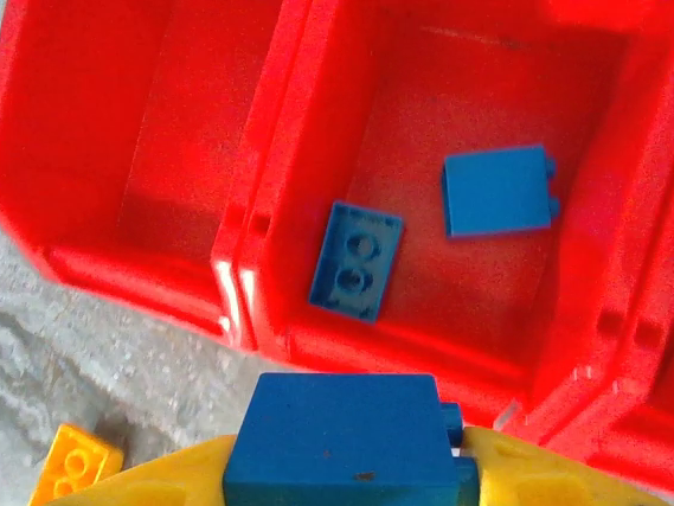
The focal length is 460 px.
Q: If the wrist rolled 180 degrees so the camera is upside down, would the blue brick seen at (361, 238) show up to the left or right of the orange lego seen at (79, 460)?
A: Left.
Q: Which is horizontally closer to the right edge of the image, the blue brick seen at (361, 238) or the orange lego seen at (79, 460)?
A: The blue brick.
